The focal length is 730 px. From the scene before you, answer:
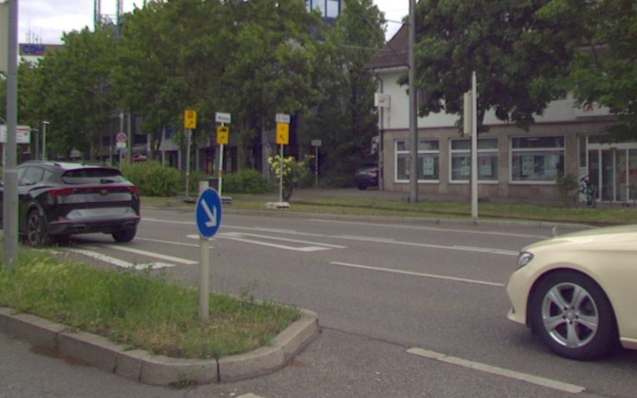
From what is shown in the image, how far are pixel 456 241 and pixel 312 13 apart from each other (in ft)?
95.8

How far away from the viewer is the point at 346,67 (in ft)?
147

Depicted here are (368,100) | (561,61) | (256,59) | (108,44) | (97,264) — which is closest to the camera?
(97,264)

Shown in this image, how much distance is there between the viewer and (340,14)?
51.0m

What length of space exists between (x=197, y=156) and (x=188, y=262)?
47.2 m

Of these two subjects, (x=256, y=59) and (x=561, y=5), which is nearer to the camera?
(x=561, y=5)

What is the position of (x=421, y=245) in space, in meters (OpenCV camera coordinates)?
(1.98, 0.87, 13.94)

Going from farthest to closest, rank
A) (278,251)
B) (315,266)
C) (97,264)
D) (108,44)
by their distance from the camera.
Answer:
(108,44)
(278,251)
(97,264)
(315,266)

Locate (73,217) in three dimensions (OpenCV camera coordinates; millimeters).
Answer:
(-3925, 277, 12321)

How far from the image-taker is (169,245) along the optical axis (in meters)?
14.4

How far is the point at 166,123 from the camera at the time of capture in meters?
50.3

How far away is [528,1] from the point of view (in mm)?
23624

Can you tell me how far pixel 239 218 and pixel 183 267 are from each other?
11855 millimetres

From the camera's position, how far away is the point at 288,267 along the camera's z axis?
10868 mm

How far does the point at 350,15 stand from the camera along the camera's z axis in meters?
46.0

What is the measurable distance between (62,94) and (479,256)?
62.9 meters

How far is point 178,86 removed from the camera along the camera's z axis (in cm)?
4650

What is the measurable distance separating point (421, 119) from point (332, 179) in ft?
50.4

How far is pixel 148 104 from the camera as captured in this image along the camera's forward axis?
55296 mm

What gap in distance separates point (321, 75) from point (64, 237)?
95.9 feet

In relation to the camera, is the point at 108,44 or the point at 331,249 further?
the point at 108,44

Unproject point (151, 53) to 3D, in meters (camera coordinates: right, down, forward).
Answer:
(-10.80, -9.33, 48.59)
